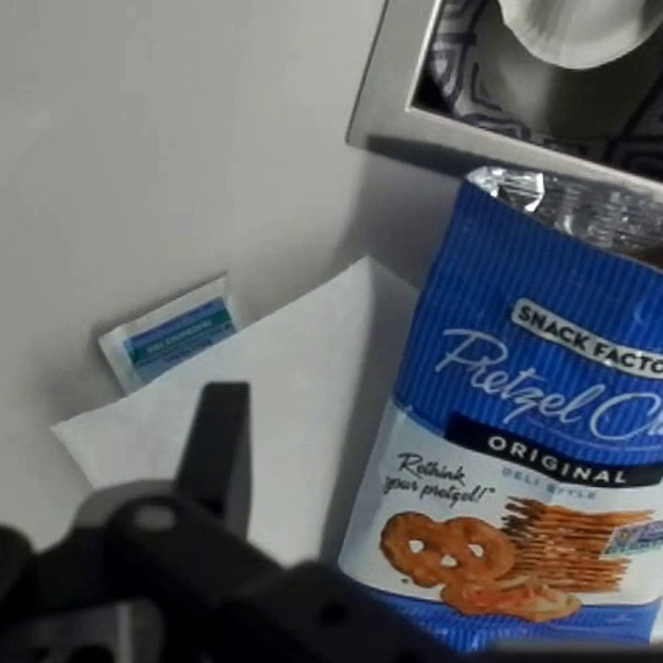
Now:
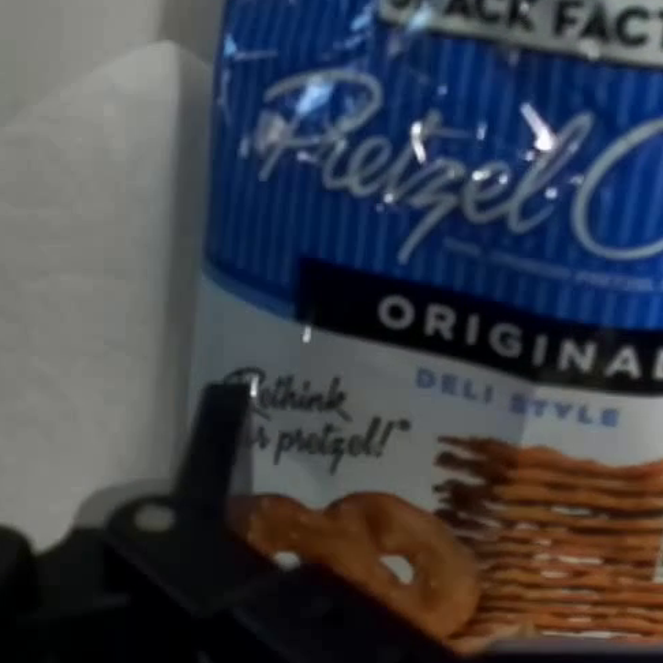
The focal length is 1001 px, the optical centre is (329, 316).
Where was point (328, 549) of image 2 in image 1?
[441, 540]
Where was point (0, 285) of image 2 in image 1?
[261, 380]
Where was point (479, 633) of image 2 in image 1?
[519, 576]
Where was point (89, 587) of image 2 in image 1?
on the gripper
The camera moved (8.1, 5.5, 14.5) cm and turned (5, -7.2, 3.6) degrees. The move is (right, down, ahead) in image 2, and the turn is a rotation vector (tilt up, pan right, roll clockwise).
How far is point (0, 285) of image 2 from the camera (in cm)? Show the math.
Same point in image 1: (261, 380)
Lens distortion: small
Corrected for the turn = (261, 380) rotated by (-5, 7.2, -3.6) degrees = (394, 469)
Parallax in x = 394 − 0 = 394 px
Pixels from centre = 394 − 329 = 65 px
Depth = (focal length × move right − pixels from centre × move ahead) ÷ parallax = (1001 × 8.1 − 65 × 14.5) ÷ 394 = (8108.1 − 942.5) ÷ 394 = 7165.6 ÷ 394 = 18.2 cm
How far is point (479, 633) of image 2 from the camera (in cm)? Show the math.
Same point in image 1: (519, 576)
Lens distortion: small
Corrected for the turn = (519, 576) rotated by (-5, 7.2, -3.6) degrees = (680, 665)
Parallax in x = 680 − 479 = 201 px
Pixels from centre = 680 − 329 = 351 px
Depth = (focal length × move right − pixels from centre × move ahead) ÷ parallax = (1001 × 8.1 − 351 × 14.5) ÷ 201 = (8108.1 − 5089.5) ÷ 201 = 3018.6 ÷ 201 = 15.0 cm
